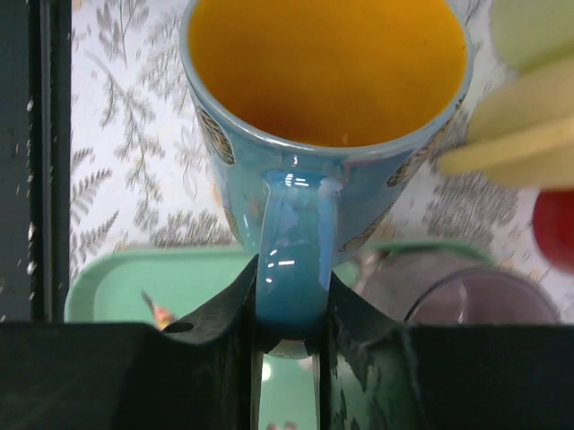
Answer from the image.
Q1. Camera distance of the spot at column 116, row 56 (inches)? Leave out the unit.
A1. 9.5

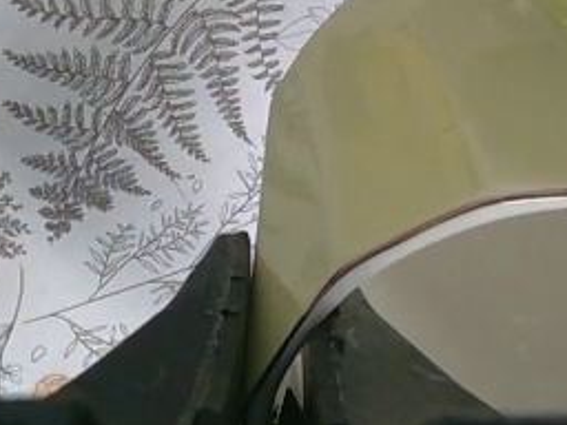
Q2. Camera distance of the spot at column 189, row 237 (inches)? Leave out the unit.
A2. 13.2

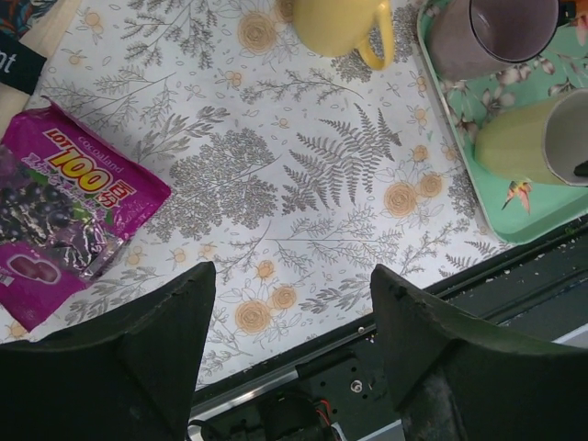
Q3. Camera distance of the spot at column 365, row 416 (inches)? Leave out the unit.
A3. 17.3

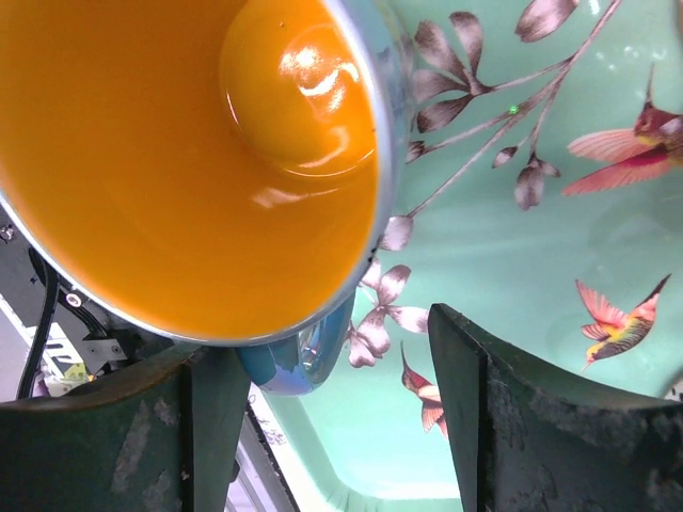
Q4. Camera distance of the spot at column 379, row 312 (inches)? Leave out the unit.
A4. 8.9

